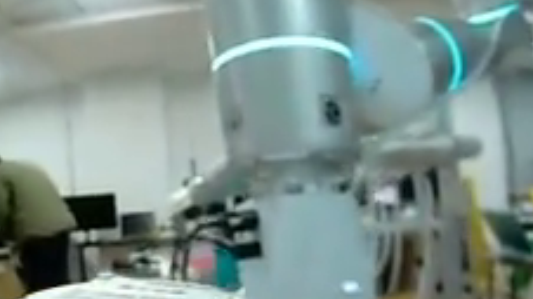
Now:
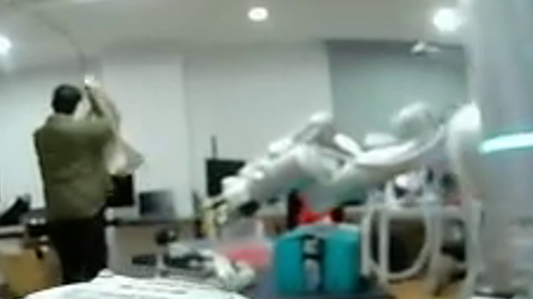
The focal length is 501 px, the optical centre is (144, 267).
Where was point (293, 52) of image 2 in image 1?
hidden
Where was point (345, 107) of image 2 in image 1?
hidden
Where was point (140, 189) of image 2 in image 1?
[122, 211]
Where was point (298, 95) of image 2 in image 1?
hidden
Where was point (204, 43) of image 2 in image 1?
[183, 67]
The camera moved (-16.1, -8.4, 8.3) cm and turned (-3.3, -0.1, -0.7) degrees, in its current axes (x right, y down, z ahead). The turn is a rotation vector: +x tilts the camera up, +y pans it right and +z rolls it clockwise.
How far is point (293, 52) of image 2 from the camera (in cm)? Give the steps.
Same point in image 1: hidden, so can't triangulate
Depth by eye ≈ 461.9 cm
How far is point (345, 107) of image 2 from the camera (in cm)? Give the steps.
Same point in image 1: hidden, so can't triangulate
Depth by eye ≈ 464.2 cm
